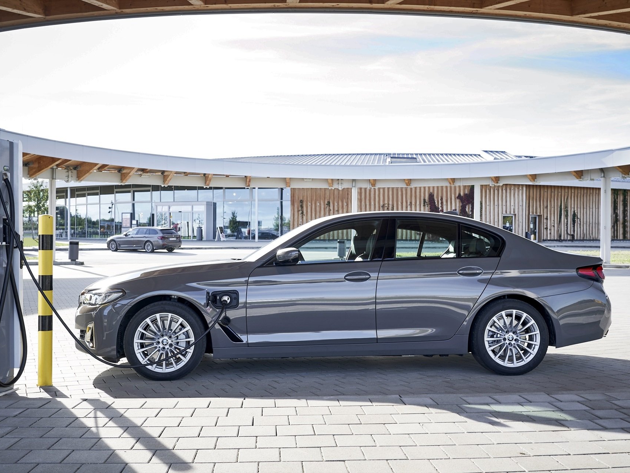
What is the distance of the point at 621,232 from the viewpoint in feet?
155

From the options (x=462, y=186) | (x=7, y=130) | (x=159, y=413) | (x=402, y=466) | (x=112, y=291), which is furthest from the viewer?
(x=462, y=186)

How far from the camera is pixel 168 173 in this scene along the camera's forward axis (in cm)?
2855

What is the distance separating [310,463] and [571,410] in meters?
2.13

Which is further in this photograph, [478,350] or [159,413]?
[478,350]

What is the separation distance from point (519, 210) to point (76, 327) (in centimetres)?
4133

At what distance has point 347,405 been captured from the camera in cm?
433

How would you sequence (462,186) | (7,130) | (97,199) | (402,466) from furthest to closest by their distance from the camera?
(97,199) → (462,186) → (7,130) → (402,466)

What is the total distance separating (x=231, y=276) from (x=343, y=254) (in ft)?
3.61

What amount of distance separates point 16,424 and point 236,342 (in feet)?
6.45

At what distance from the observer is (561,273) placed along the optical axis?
5.74m

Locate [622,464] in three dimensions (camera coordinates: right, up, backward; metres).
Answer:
(1.71, -1.27, -3.24)

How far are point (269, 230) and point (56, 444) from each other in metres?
40.5

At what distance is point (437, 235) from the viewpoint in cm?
584

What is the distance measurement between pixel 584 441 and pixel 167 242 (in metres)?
30.3

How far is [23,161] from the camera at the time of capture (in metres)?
21.5

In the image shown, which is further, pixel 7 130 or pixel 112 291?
pixel 7 130

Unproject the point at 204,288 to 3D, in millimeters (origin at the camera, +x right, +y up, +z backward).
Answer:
(-1019, -478, -5408)

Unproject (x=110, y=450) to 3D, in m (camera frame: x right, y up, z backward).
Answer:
(-1.19, -1.25, -3.44)

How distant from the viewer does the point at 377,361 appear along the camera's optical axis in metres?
6.33

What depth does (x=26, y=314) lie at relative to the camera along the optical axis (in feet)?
30.8

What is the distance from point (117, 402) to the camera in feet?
14.5

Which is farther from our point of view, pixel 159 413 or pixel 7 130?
pixel 7 130
